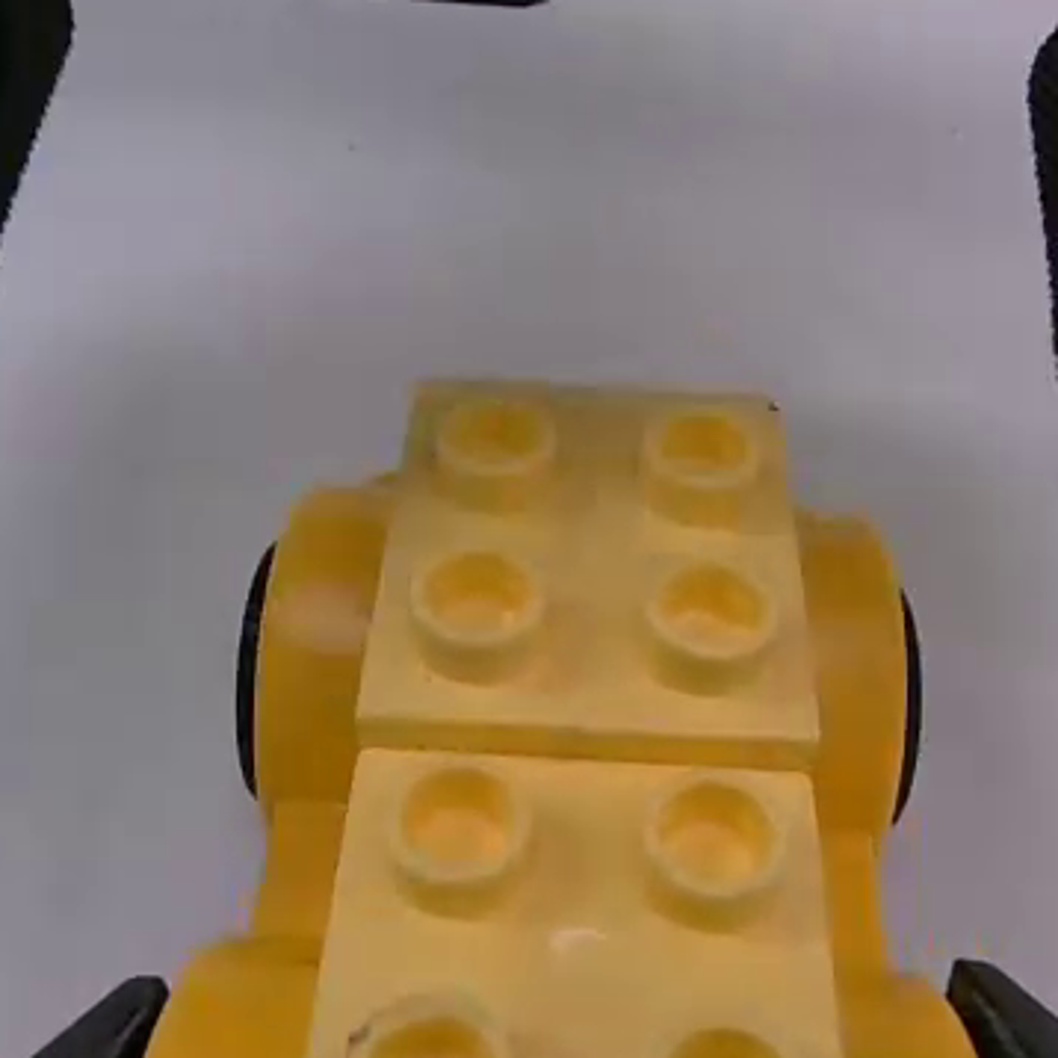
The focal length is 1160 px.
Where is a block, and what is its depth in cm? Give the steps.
Position in the image: (592, 592)
Endpoints: (384, 561), (803, 585)
Apparent size = √((803 - 384)² + (585 - 561)²) = 420 px
Physical size ≈ 3.1 cm
Depth = focal length × physical size / apparent size = 1160 × 3.1 / 420 = 8.6 cm
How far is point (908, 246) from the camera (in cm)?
21.5
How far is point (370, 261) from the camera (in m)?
0.198
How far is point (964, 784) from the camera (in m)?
0.137
